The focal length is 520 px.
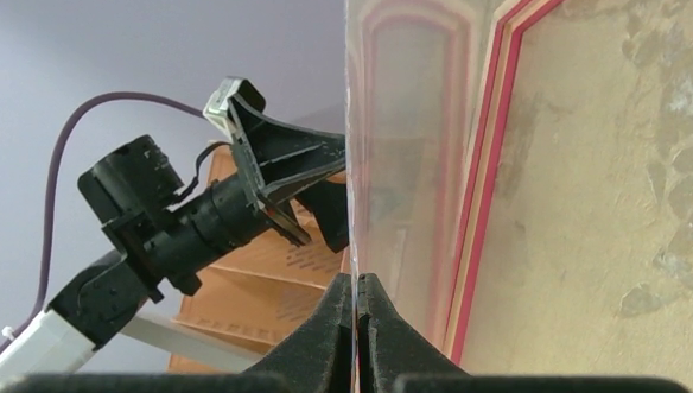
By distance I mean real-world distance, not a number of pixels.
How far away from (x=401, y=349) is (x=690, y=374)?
15.7 centimetres

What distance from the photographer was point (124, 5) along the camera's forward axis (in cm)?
74.1

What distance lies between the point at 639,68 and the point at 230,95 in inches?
12.02

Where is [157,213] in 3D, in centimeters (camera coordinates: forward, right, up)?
(42.5, -15.5, -1.4)

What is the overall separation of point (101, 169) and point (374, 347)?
38.8 cm

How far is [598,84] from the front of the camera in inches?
11.34

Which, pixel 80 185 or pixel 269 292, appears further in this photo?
pixel 269 292

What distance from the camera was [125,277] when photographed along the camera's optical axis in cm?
42.3

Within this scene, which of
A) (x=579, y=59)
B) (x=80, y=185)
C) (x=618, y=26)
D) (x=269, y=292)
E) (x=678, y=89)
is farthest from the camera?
(x=269, y=292)

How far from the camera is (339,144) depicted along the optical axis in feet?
1.246

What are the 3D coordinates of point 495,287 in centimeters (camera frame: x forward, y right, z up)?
(36.3, 10.7, -6.6)

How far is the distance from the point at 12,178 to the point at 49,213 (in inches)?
2.82

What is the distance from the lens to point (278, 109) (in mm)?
768

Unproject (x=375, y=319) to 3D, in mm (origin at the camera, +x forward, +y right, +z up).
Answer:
(102, 6, -25)

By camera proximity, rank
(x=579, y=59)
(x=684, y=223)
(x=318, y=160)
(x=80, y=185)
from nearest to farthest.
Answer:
(x=684, y=223)
(x=579, y=59)
(x=318, y=160)
(x=80, y=185)

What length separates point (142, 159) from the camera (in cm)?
42.6

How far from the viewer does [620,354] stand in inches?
8.71

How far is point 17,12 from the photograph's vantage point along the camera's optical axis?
0.732 metres

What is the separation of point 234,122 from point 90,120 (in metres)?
0.442

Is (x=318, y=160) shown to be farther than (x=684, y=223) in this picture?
Yes

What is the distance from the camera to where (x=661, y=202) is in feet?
0.715

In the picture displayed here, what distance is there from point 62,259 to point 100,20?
34.4cm

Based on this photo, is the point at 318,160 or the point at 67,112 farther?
the point at 67,112
